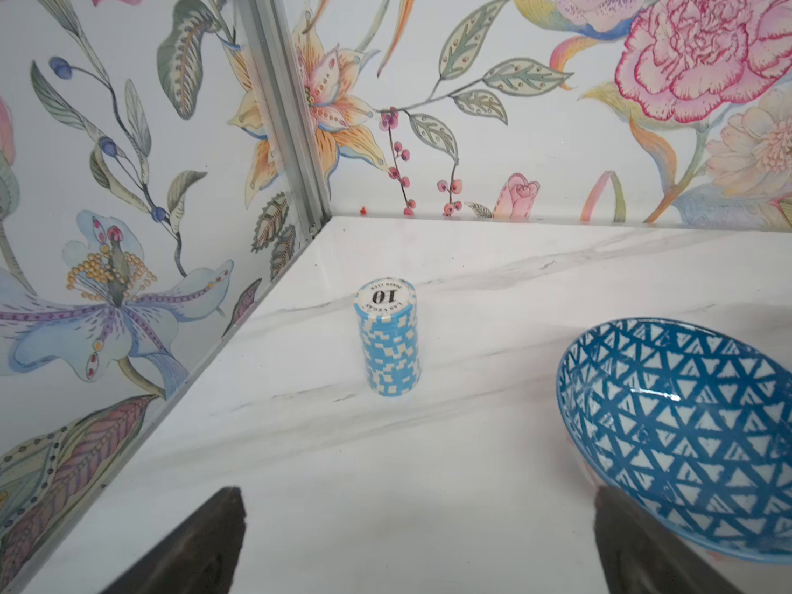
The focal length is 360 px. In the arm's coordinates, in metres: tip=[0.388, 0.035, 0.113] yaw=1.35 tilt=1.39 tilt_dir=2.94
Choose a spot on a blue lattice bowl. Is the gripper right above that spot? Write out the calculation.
Blue lattice bowl: at (692, 421)
Spot straight below the gripper: below the image
Offset right in the image ~ 0.150 m
Offset up in the image ~ 0.081 m
Image right, in the arm's axes = (cos(yaw), sin(yaw)) = (cos(1.35), sin(1.35)) = (0.219, 0.976)
Image up, in the arm's axes = (-sin(yaw), cos(yaw)) = (-0.976, 0.219)
Move = offset right * image right + offset up * image up = 0.150 * (0.219, 0.976) + 0.081 * (-0.976, 0.219) = (-0.046, 0.164) m
New position = tip + move = (0.388, 0.035) + (-0.046, 0.164) = (0.342, 0.199) m
Length of the move = sqrt((-0.046)**2 + 0.164**2) = 0.170 m
Lined up (within 0.02 m)? 0.170 >= 0.02, so no
